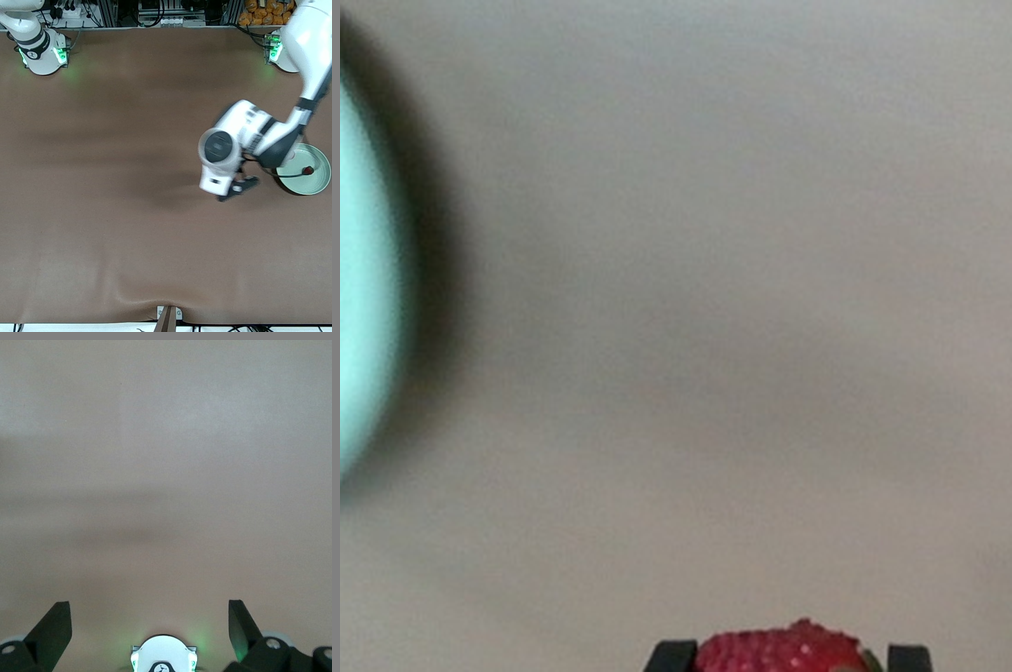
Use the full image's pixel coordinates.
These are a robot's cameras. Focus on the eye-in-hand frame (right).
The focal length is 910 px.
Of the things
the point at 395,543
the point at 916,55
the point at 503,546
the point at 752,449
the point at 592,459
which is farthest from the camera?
the point at 395,543

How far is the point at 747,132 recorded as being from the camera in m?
0.269

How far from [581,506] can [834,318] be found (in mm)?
114

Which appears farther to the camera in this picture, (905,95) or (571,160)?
(571,160)

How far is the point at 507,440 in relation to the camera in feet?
1.077

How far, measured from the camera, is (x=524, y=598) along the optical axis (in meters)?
0.337

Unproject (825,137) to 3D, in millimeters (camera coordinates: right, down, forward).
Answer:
(42, -56, 258)

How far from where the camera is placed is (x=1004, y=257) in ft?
0.782

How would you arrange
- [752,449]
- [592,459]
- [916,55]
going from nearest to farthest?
[916,55], [752,449], [592,459]

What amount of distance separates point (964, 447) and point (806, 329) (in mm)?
58

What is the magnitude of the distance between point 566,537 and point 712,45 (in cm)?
17.0

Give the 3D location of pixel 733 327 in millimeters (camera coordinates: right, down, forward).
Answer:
(18, -2, 281)

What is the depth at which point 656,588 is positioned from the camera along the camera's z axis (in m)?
0.310

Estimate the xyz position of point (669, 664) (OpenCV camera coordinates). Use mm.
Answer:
(-1, 54, 150)

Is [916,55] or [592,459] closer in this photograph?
[916,55]

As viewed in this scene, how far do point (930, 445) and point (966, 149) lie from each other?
0.084m

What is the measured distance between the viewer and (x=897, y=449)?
26.2 centimetres

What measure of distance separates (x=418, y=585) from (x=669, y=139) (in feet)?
0.644

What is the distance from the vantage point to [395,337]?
0.320m

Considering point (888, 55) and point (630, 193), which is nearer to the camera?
point (888, 55)

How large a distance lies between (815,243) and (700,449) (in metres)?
0.077

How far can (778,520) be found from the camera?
0.932 ft

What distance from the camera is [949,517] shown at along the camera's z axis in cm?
25.7
